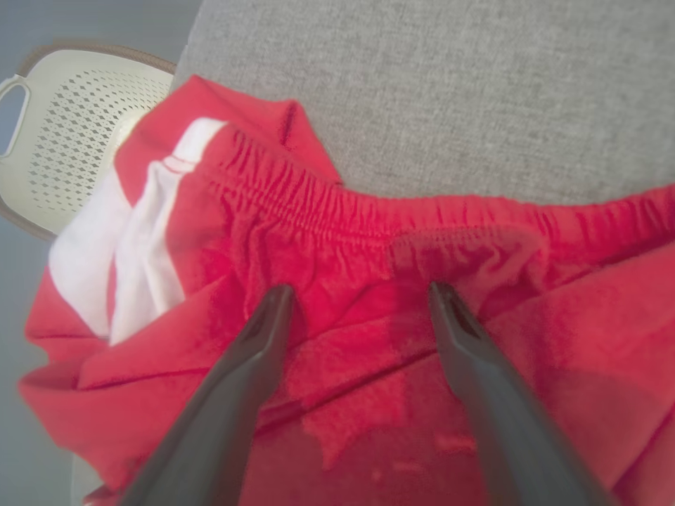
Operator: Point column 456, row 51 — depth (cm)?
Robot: About 10.5 cm.
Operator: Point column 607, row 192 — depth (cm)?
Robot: About 9.0 cm.
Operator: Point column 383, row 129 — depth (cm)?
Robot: About 10.8 cm.
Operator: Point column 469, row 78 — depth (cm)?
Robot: About 10.3 cm.
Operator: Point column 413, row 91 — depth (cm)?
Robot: About 10.7 cm.
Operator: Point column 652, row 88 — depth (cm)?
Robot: About 9.0 cm.
